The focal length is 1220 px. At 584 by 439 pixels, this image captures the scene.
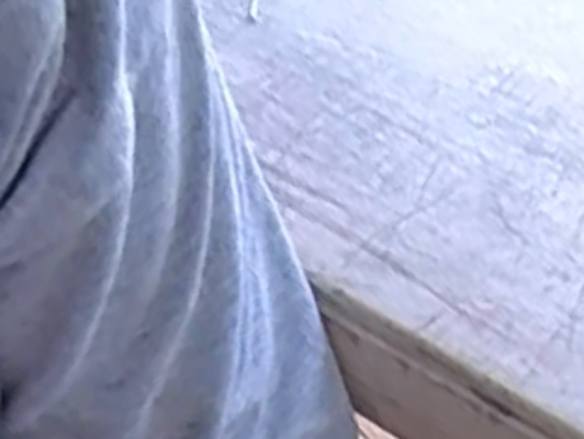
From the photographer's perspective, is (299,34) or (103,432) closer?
(103,432)

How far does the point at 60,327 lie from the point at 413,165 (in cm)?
15.8

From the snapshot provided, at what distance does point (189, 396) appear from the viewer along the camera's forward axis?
1.085 feet

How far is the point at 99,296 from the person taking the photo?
28.1 centimetres

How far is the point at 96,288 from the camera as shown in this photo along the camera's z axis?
0.280 m

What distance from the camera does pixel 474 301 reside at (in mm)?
369

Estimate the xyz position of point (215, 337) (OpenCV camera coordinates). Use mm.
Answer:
(-20, 31, 324)

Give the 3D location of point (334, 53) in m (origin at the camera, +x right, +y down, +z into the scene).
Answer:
(0.016, -0.062, 0.448)

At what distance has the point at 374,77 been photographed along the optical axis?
438 mm

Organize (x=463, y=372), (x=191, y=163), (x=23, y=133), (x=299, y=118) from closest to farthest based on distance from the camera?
(x=23, y=133) < (x=191, y=163) < (x=463, y=372) < (x=299, y=118)

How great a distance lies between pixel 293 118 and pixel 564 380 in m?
0.132

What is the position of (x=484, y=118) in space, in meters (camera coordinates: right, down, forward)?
(0.068, -0.035, 0.424)

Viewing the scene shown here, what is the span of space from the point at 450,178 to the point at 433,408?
7.9 cm

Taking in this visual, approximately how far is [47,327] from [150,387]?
0.039m

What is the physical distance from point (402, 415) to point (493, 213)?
7.1 cm

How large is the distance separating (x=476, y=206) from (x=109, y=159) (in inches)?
6.75

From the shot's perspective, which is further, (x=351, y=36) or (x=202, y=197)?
(x=351, y=36)

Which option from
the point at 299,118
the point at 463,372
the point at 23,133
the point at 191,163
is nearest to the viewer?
the point at 23,133

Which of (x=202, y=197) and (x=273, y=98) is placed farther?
(x=273, y=98)

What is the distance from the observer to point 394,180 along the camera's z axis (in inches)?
15.77

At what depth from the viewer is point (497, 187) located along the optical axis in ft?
1.314

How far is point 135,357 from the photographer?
31.1 centimetres

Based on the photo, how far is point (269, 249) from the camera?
36.5 centimetres
